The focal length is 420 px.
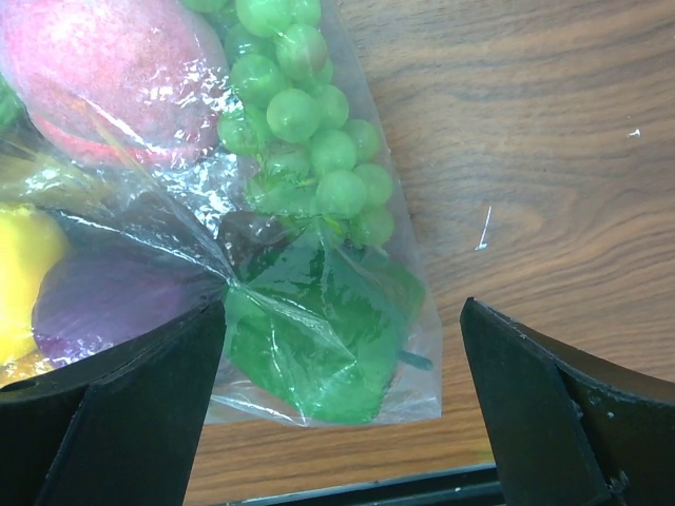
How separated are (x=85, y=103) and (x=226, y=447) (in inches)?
8.94

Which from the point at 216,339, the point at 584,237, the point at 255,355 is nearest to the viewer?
the point at 216,339

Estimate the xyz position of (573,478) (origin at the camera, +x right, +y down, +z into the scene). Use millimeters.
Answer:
(43, 41, 78)

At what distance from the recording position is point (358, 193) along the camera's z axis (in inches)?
6.10

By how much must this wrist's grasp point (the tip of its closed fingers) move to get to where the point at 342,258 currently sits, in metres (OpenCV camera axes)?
(0.000, -0.018, 0.018)

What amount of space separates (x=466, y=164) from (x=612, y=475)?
0.524 feet

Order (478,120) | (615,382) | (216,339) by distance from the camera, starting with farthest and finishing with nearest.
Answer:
(478,120) > (216,339) > (615,382)

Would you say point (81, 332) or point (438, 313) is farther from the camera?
point (438, 313)

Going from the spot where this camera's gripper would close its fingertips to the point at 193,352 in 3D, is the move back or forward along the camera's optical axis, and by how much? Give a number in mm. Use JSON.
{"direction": "back", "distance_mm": 30}

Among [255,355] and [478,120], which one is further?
[478,120]

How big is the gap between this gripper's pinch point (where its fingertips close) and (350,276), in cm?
2.1

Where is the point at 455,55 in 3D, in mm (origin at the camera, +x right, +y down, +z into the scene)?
(49, -91, 184)

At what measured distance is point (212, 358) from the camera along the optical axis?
0.446 feet

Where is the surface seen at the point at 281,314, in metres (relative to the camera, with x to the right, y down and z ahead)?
(-0.025, 0.021, 0.158)

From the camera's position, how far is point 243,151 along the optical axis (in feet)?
0.492

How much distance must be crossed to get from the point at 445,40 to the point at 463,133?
4.1 cm

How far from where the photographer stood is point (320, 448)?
28.0 centimetres

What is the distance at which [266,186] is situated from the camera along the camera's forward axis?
6.07 inches

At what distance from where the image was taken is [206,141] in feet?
0.489

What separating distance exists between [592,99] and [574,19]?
0.036 m

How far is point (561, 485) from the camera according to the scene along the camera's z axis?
82 millimetres

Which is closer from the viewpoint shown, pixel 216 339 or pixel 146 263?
pixel 216 339

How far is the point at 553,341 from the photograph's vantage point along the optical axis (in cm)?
10.3

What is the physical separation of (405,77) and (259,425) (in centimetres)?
22.5

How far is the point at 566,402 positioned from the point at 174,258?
0.145 meters

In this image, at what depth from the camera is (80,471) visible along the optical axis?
0.228 feet

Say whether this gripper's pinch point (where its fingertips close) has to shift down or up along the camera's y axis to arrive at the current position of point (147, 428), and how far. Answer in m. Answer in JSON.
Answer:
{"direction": "down", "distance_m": 0.020}
